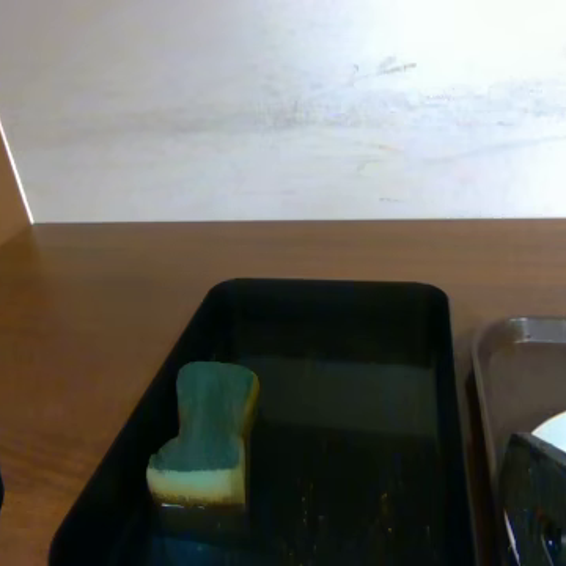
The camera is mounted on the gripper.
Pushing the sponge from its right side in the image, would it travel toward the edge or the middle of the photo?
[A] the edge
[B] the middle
[A]
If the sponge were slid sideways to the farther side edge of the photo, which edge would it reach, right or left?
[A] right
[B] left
[A]
